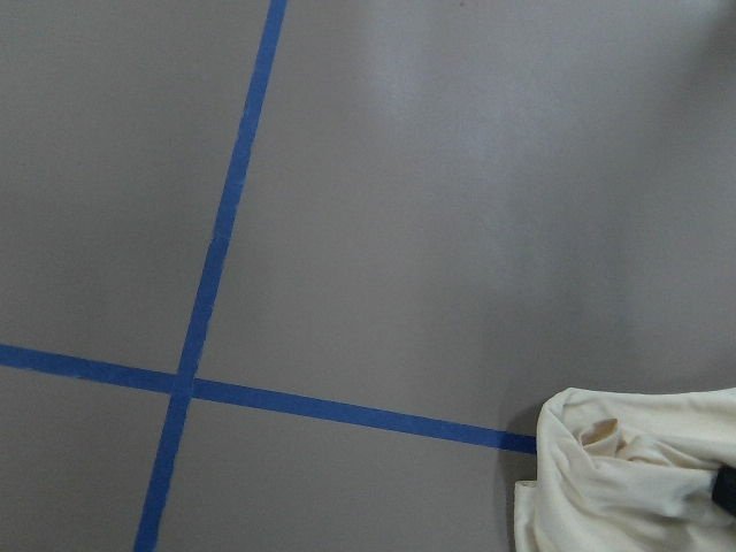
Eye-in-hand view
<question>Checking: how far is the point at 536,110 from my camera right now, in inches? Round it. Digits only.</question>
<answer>14</answer>
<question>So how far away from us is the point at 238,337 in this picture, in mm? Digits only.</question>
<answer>283</answer>
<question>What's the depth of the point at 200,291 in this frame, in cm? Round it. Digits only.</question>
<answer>28</answer>
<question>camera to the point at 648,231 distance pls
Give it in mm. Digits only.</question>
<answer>366</answer>
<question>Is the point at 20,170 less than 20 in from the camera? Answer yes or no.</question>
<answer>Yes</answer>
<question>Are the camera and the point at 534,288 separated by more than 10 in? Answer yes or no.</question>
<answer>Yes</answer>
